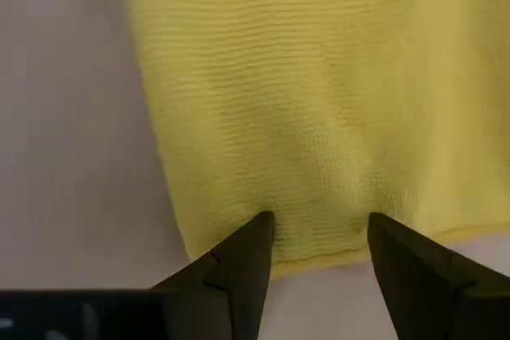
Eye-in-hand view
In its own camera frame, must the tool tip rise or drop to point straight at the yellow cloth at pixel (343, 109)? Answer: Up.
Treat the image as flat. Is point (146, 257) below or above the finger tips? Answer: Below.
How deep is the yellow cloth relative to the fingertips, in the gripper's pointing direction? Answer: 0.7 cm.
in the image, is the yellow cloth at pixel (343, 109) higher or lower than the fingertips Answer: Higher.
